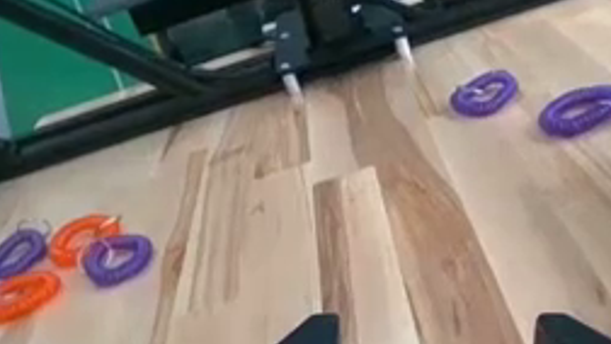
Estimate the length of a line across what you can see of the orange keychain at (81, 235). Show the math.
Real span: about 4.8 cm
Opposite edges: (51, 259), (107, 216)
Span in pixels = sqrt((107 - 51)^2 + (259 - 216)^2) = 71 px
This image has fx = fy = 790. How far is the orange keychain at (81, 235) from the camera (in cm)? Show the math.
Depth = focal length * real span / span in pixels = 790 * 4.8 / 71 = 53.4 cm
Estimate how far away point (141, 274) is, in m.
0.50
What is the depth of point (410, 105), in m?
0.61
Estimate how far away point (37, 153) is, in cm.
74.6
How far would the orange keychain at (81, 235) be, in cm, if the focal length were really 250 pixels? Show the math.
Depth = focal length * real span / span in pixels = 250 * 4.8 / 71 = 16.9 cm
